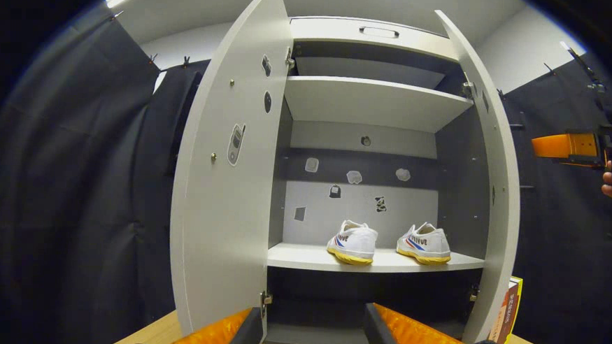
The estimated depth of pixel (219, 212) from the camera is 0.203 m.
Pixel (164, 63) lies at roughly 1.058 m from the camera.
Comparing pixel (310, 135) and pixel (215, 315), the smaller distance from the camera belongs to pixel (215, 315).
